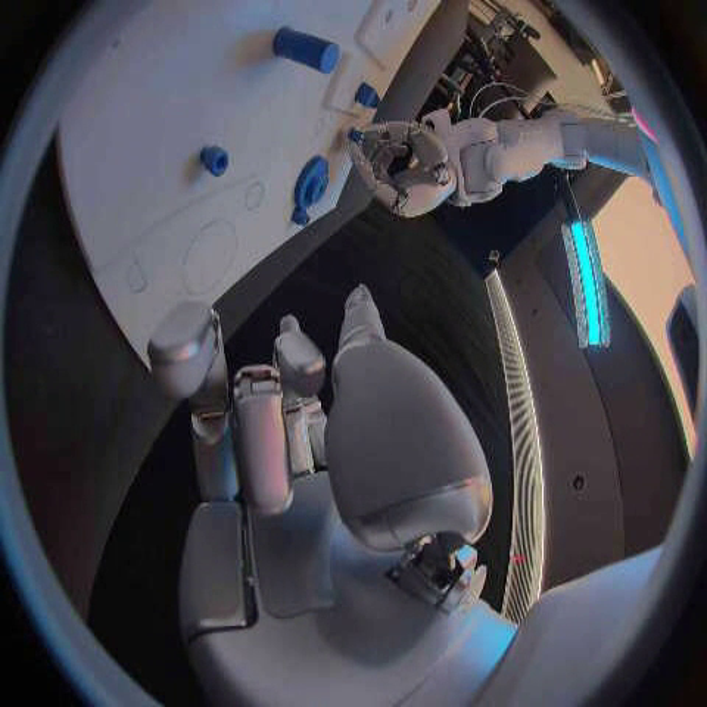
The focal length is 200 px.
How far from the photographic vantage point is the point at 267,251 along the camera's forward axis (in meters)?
0.244

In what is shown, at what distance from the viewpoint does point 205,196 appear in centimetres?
10.6

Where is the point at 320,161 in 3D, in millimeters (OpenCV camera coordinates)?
(-36, -191, 203)

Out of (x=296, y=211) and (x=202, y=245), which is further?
(x=296, y=211)

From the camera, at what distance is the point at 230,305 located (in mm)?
234

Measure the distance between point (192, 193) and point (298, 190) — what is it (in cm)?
14.4

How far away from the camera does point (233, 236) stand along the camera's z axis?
0.541 feet

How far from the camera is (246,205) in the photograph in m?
0.155

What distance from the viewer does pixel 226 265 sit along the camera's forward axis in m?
0.180

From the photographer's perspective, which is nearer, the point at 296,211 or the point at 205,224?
the point at 205,224

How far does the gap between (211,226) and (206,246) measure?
0.054ft

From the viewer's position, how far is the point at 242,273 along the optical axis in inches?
8.58

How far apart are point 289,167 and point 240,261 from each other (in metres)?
0.102

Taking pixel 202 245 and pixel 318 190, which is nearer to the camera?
pixel 202 245

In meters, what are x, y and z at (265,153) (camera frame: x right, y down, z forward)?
(-0.074, -0.141, 0.133)

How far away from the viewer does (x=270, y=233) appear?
0.740 feet

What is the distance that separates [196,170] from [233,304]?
171 millimetres

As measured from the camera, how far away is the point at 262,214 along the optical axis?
0.614 feet

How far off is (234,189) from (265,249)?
111mm

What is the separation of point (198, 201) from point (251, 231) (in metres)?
0.088

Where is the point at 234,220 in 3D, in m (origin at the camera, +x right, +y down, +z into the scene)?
(-0.108, -0.100, 0.153)
